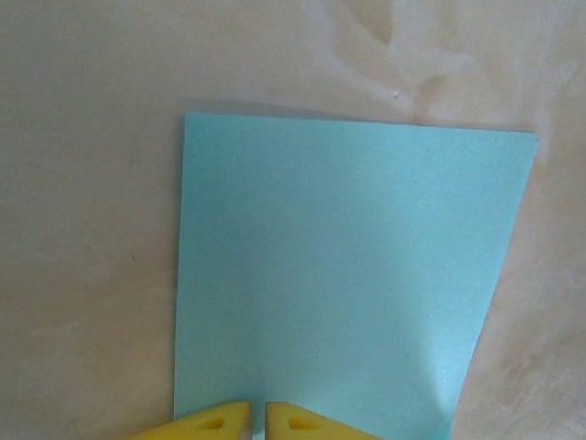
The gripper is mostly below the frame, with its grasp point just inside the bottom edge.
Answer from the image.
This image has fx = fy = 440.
### Required end-effector translation to the paper at (x=348, y=270)?
Right: 1.9 centimetres, up: 3.0 centimetres and forward: 1.3 centimetres.

